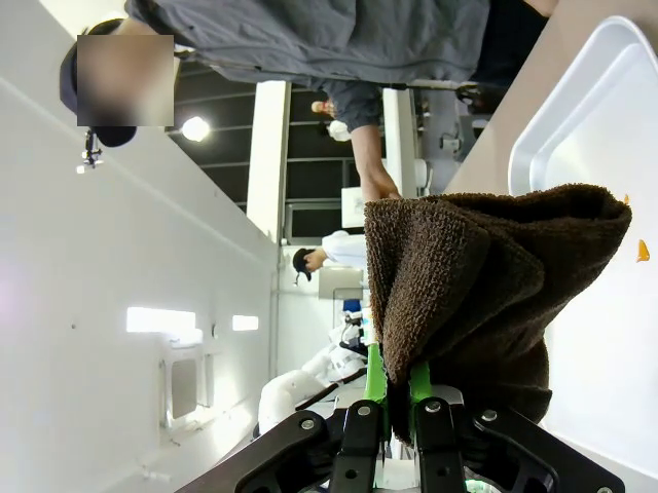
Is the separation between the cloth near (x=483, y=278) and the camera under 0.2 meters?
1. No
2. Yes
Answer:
2. Yes
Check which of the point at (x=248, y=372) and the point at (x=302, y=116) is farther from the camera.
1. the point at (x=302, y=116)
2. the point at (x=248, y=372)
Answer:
1. the point at (x=302, y=116)
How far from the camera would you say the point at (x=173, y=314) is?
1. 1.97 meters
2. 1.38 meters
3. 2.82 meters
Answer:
3. 2.82 meters
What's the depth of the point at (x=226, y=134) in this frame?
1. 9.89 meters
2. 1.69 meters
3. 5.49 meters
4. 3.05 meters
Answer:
3. 5.49 meters
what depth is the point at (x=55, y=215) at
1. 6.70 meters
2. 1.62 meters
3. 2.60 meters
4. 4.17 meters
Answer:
2. 1.62 meters
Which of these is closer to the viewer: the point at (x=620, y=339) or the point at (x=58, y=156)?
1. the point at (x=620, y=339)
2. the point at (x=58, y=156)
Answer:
1. the point at (x=620, y=339)
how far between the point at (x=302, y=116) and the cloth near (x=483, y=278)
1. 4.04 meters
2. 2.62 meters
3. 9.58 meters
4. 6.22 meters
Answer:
4. 6.22 meters
